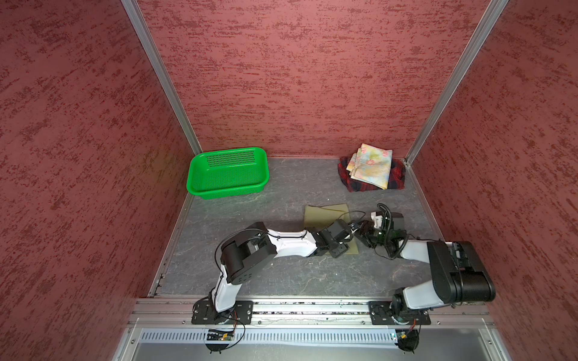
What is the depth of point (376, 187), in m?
1.067
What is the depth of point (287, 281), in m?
0.822
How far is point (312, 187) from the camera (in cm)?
111.5
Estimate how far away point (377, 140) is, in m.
1.185
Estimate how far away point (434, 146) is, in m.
1.073
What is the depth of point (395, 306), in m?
0.682
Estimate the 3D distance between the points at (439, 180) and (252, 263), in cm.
96.6
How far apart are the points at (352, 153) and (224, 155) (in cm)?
69.2
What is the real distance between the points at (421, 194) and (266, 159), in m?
0.841
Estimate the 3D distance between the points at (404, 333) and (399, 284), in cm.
15.1
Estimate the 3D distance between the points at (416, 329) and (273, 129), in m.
0.999
